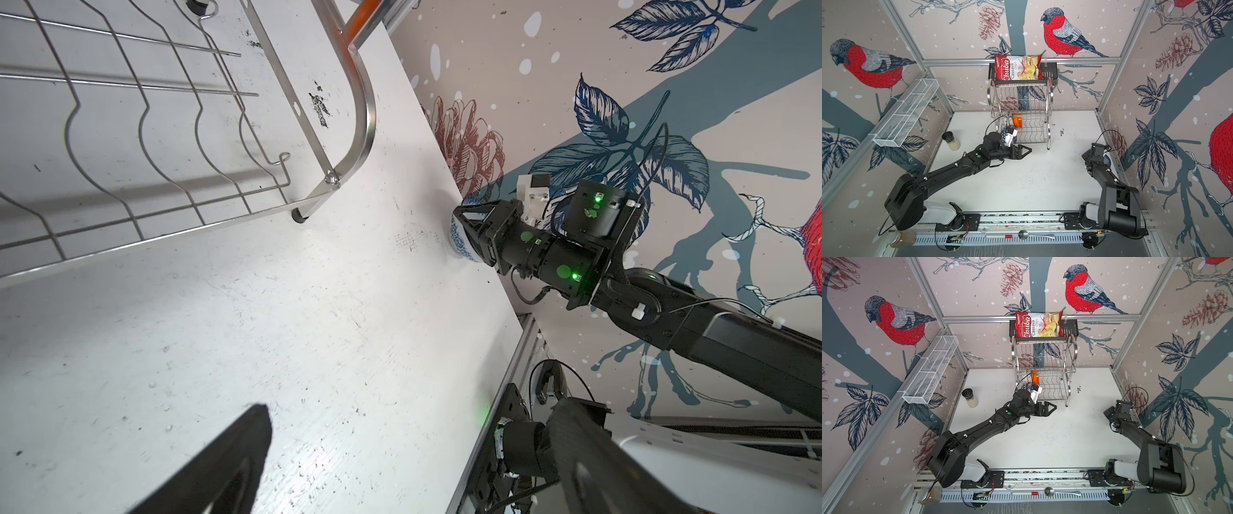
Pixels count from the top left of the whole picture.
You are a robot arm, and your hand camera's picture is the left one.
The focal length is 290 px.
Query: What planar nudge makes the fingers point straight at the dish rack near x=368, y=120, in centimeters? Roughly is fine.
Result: left by 3 centimetres / up by 7 centimetres
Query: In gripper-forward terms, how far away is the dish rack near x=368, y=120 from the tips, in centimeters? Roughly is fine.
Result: roughly 18 centimetres
